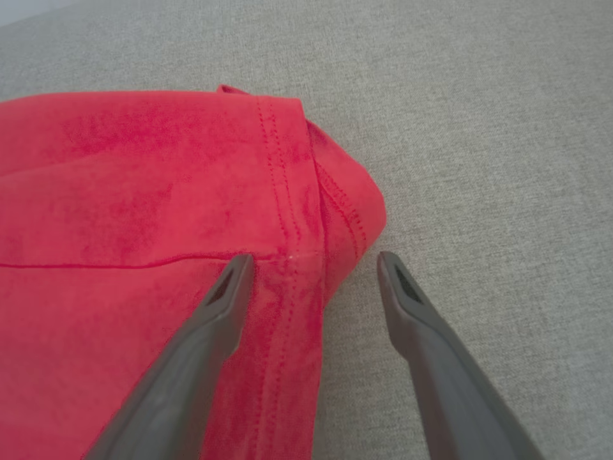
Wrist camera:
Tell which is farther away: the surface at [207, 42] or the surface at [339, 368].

The surface at [207, 42].

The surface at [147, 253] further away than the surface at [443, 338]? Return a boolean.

True

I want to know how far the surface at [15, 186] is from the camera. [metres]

0.122 m.

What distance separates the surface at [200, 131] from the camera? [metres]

0.134 m.

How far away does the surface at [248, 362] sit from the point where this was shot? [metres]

0.103 m.

